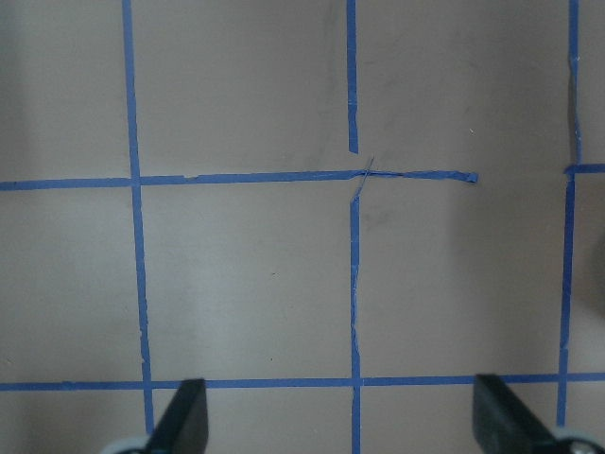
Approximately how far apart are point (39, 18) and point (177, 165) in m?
0.213

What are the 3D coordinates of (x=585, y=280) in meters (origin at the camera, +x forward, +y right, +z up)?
(0.489, 0.315, -0.058)

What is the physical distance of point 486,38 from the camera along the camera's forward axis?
46.3cm

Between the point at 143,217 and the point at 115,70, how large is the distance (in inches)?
6.32

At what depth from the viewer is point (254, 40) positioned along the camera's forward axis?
0.467 meters

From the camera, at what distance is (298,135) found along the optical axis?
47.7cm

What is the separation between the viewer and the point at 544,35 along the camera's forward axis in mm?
461

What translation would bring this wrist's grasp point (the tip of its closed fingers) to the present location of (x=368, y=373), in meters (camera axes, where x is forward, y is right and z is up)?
(0.345, 0.062, -0.109)

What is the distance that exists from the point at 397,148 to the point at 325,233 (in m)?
0.121

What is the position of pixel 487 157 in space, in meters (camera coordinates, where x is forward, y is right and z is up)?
(0.476, 0.199, 0.077)

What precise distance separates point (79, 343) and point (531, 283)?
0.520 metres

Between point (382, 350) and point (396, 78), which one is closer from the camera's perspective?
point (396, 78)

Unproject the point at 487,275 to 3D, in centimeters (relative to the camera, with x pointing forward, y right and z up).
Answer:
(49.1, 20.5, -5.3)

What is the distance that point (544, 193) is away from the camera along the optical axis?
479mm

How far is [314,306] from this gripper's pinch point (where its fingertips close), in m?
0.339

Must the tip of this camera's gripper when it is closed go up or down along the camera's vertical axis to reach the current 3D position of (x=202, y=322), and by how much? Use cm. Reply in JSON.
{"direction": "down", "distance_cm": 4.9}

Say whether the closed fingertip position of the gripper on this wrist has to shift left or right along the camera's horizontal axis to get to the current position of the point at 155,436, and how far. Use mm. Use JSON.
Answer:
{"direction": "left", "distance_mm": 50}

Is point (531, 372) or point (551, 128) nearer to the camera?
point (551, 128)

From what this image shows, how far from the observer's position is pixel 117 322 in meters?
0.504

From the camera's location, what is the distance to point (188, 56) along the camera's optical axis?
47.0 cm

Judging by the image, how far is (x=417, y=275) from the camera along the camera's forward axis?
49.2cm

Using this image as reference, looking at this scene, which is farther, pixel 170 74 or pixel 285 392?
pixel 285 392

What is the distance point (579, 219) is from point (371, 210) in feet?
0.754

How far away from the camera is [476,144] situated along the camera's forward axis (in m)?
0.475

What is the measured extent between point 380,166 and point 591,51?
252 millimetres
